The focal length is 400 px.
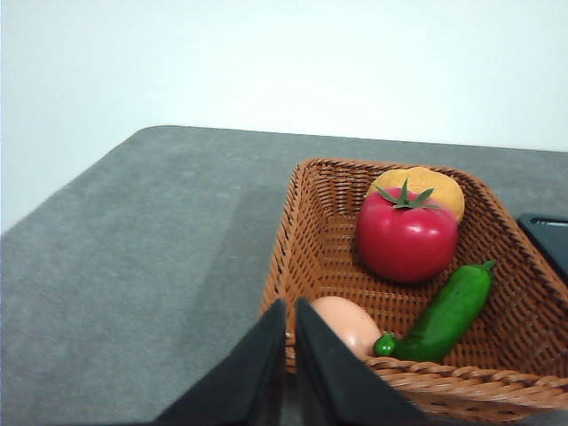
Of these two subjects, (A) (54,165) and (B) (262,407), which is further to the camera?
(A) (54,165)

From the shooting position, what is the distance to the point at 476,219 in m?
0.39

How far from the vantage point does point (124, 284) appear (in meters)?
0.34

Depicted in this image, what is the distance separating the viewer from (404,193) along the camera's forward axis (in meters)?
0.33

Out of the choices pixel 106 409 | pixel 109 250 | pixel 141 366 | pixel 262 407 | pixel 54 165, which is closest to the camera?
pixel 262 407

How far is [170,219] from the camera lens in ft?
1.44

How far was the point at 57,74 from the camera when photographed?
703 mm

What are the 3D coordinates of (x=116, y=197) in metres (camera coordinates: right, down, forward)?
(-0.205, -0.019, 0.477)

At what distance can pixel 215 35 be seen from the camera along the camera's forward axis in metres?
0.67

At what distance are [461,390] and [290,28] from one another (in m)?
0.61

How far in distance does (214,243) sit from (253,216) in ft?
0.23

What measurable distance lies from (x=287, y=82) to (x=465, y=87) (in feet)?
1.00

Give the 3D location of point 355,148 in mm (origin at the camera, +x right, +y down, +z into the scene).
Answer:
(110, -111, 686)

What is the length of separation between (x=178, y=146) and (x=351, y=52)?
1.060ft

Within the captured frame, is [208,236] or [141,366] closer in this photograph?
[141,366]

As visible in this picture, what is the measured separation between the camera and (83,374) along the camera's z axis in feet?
0.85

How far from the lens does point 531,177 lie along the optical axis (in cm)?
61.7

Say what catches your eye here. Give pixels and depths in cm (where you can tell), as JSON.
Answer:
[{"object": "wicker basket", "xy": [311, 230], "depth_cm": 36.5}, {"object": "tomato", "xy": [406, 236], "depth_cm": 30.6}, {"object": "orange-yellow fruit", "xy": [436, 185]}, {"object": "cucumber", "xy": [444, 311], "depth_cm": 27.6}, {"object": "egg", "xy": [347, 325], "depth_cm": 24.4}]
